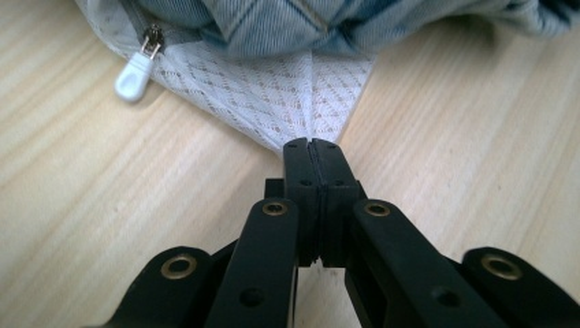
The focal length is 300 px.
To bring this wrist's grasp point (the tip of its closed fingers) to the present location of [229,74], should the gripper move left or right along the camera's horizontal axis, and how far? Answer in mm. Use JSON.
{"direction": "left", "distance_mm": 33}

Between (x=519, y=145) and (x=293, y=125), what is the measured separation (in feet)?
0.328

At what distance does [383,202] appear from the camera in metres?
0.077

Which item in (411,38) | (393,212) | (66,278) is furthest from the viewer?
(411,38)

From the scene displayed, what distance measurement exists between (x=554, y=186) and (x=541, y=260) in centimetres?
3.2

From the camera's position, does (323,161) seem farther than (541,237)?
No

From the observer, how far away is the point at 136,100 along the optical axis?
0.122 m

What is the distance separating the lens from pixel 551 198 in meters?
0.122

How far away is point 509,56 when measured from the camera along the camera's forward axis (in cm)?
14.1

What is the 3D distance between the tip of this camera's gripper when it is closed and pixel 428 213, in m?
0.047

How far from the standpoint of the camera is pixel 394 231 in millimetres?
66

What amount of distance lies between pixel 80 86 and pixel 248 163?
7.8cm

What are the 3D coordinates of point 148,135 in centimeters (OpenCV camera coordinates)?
(-5.6, -1.1, 11.8)

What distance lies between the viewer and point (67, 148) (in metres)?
0.114

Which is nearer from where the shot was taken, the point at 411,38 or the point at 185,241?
the point at 185,241

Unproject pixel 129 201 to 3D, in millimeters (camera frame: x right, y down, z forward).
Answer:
(-60, 14, 110)

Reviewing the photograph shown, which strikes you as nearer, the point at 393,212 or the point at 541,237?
the point at 393,212

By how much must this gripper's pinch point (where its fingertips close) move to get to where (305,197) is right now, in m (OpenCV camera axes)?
(-0.005, 0.002, -0.032)

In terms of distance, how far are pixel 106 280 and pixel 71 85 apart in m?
0.080

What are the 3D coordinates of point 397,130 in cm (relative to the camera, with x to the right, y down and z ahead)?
(4.5, -1.4, 12.5)

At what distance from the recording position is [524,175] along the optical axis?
4.87 inches

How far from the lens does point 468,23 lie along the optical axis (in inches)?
5.71

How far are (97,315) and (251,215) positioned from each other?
72 millimetres

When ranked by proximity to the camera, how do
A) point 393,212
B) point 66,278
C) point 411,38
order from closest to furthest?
point 393,212 → point 66,278 → point 411,38

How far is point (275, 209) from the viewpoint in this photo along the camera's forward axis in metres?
0.077

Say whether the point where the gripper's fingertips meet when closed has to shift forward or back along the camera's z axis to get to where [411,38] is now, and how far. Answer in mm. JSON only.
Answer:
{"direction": "forward", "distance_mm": 26}

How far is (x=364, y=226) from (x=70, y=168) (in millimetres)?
111
